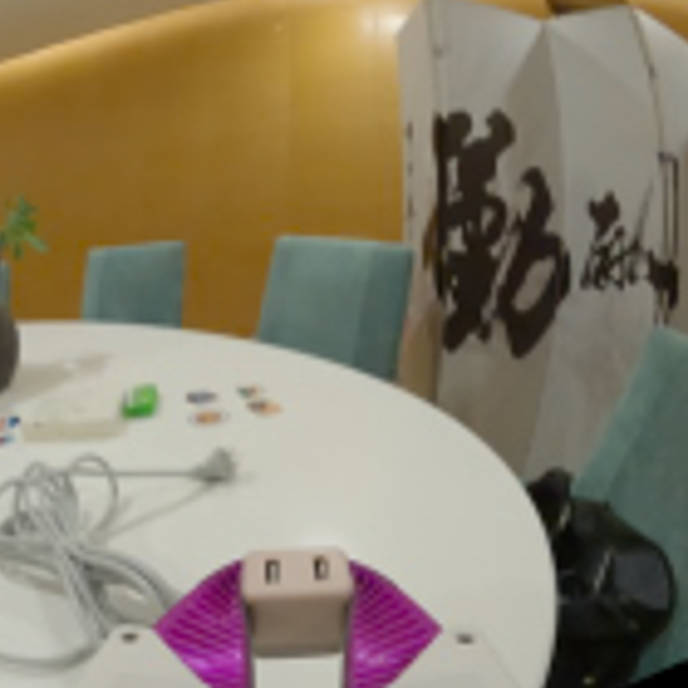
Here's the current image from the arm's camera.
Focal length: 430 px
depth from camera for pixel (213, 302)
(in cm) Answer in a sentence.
Relative to the camera, pixel (213, 302) sits at a depth of 272.8 centimetres.
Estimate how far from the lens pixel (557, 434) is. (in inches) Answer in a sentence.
In camera coordinates, pixel (557, 434) has a depth of 52.9 inches.
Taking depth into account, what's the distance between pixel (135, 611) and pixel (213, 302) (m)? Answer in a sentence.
From pixel (135, 611) to pixel (213, 302) it is 2.624 metres.
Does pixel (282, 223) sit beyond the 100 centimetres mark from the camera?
yes
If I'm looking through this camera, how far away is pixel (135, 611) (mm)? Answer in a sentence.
The camera sees pixel (135, 611) at a depth of 243 millimetres.
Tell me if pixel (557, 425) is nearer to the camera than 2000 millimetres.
yes
